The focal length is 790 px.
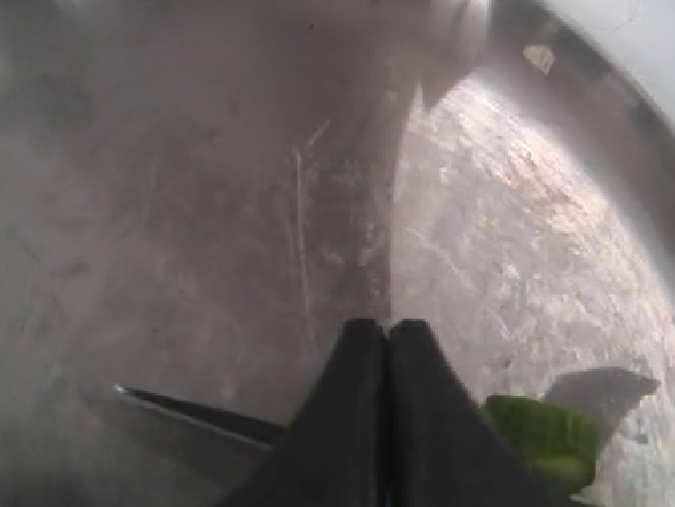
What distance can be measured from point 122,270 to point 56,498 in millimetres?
39

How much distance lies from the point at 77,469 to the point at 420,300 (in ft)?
0.25

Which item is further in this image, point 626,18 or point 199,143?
point 626,18

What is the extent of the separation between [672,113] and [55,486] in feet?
0.69

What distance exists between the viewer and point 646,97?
0.24 metres

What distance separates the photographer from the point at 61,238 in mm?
145

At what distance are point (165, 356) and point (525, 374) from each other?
0.08m

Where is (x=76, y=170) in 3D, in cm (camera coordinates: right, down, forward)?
(-4.9, -1.6, 14.9)

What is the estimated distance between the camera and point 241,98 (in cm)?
17.0

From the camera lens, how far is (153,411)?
0.14 meters

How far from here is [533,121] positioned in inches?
8.19

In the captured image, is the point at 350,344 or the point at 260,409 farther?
the point at 260,409

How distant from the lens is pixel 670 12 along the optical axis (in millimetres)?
273

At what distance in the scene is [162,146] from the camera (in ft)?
0.52

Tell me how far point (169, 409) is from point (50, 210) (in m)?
0.04

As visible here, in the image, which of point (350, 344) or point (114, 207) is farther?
point (114, 207)

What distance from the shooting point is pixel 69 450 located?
0.449 ft

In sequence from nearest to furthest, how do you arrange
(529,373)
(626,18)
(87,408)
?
(87,408), (529,373), (626,18)

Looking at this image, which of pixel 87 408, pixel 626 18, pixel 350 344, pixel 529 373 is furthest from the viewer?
pixel 626 18

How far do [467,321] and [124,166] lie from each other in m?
0.08

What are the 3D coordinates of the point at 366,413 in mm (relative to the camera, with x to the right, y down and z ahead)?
(3, 18, 91)

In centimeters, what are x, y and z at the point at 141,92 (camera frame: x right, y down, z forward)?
(-4.0, -3.3, 16.0)

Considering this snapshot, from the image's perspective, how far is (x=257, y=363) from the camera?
155mm
